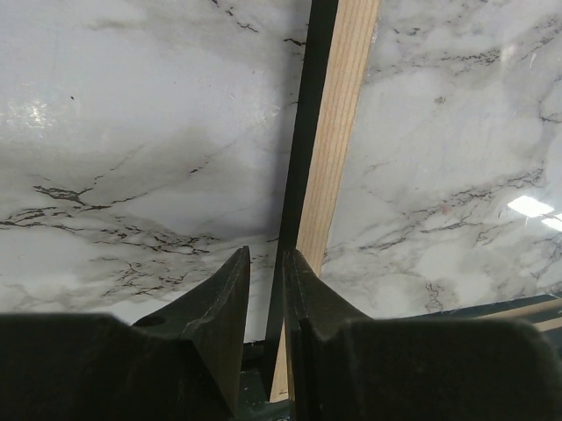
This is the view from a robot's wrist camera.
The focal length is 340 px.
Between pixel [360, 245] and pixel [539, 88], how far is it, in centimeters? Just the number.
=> 12.0
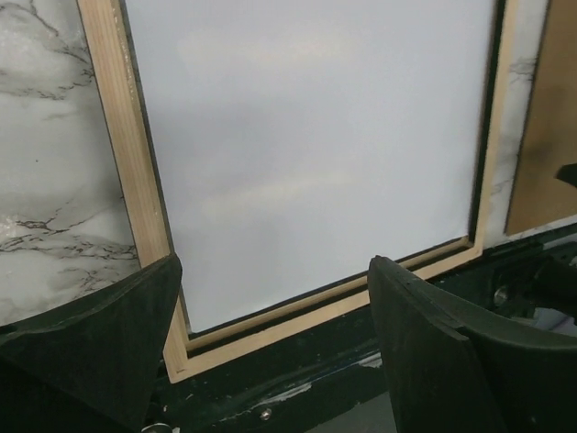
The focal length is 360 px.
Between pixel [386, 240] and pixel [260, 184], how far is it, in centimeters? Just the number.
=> 14.5
